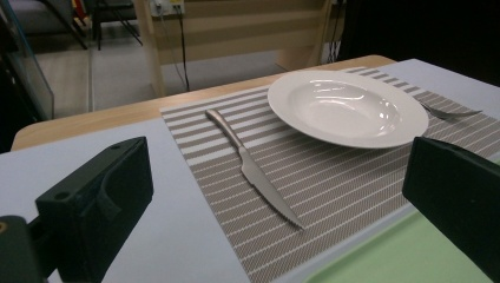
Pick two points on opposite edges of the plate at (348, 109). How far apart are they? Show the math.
Real span ≈ 20.4 cm
Edge pixels: (268, 96), (427, 122)
Apparent span = sqrt((427 - 268)^2 + (122 - 96)^2) = 161 px
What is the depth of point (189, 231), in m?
0.23
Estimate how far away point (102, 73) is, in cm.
221.2
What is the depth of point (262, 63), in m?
2.54
